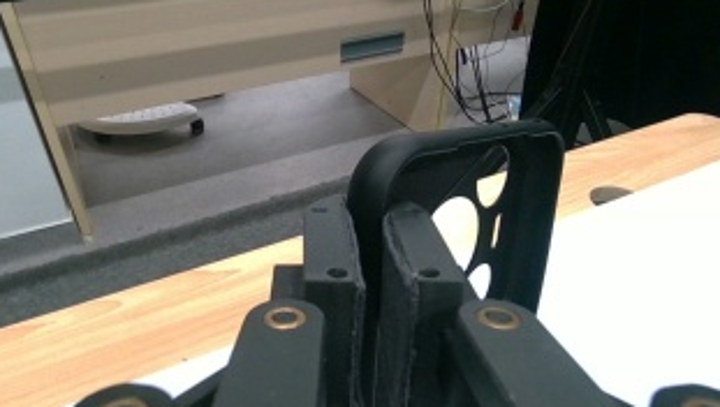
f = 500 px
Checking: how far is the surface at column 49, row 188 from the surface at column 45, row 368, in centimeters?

107.0 cm.

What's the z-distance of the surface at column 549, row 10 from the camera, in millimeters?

1389 mm.

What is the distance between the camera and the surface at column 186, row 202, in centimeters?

146.3 cm.

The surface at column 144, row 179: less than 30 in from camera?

No.

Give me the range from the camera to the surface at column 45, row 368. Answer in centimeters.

28.8 cm.

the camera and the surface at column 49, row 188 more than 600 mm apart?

Yes.

